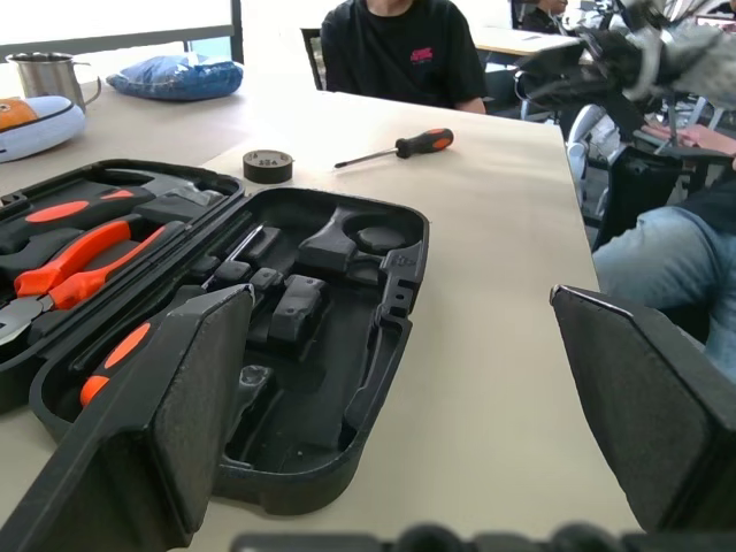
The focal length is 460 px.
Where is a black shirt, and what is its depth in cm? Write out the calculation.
Position in the image: (401, 52)
Edge pixels: (323, 56), (477, 56)
Span in the image = 477 - 323 = 154 px
Physical span ≈ 36.3 cm
Distance = focal length · physical span / span in the image = 460 · 36.3 / 154 = 108.4 cm
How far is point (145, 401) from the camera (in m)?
0.06
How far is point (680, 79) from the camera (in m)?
0.47
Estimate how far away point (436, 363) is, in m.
0.25
